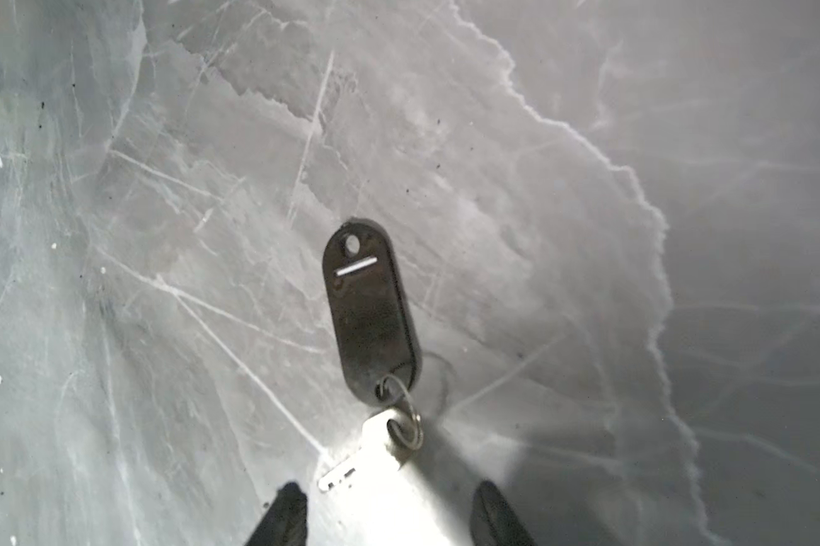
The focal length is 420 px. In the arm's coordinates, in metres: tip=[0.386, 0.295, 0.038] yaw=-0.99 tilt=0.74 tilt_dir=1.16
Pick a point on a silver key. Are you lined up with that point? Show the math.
Silver key: pixel (374, 448)
Going straight down, the gripper lands at: (380, 501)
Gap right in the image: about -0.013 m
Gap up in the image: about 0.005 m
Image right, in the arm's axes = (cos(yaw), sin(yaw)) = (cos(-0.99), sin(-0.99)) = (0.549, -0.836)
Image up, in the arm's axes = (-sin(yaw), cos(yaw)) = (0.836, 0.549)
Move = gap right * image right + gap up * image up = -0.013 * (0.549, -0.836) + 0.005 * (0.836, 0.549) = (-0.003, 0.014) m
Target = tip + move = (0.386, 0.295) + (-0.003, 0.014) = (0.383, 0.309) m
Length of the move = sqrt((-0.003)^2 + 0.014^2) = 0.014 m
Lined up (within 0.02 m)? 0.014 < 0.02, so yes
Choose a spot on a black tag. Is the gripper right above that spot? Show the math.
Black tag: pixel (369, 316)
Going straight down, the gripper lands at: (380, 501)
Gap right in the image: about -0.012 m
Gap up in the image: about 0.039 m
Image right, in the arm's axes = (cos(yaw), sin(yaw)) = (cos(-0.99), sin(-0.99)) = (0.549, -0.836)
Image up, in the arm's axes = (-sin(yaw), cos(yaw)) = (0.836, 0.549)
Move = gap right * image right + gap up * image up = -0.012 * (0.549, -0.836) + 0.039 * (0.836, 0.549) = (0.026, 0.031) m
Target = tip + move = (0.386, 0.295) + (0.026, 0.031) = (0.412, 0.326) m
Length of the move = sqrt(0.026^2 + 0.031^2) = 0.040 m
Lined up (within 0.02 m)? 0.040 >= 0.02, so no
